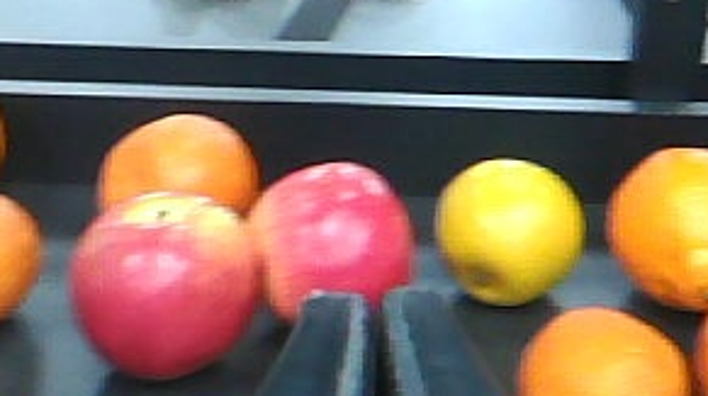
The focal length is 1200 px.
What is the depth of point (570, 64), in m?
0.923
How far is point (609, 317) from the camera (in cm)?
56.3
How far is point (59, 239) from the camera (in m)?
0.779
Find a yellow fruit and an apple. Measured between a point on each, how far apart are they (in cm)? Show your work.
Yellow fruit: at (507, 217), depth: about 67.1 cm
Apple: at (166, 266), depth: about 59.3 cm
Offset in the image plane: about 17.8 cm
Depth offset = 67.1 - 59.3 = 7.8 cm
Total distance = sqrt(offset in the image plane^2 + depth offset^2) = sqrt(17.8^2 + 7.8^2) = 19.4 cm
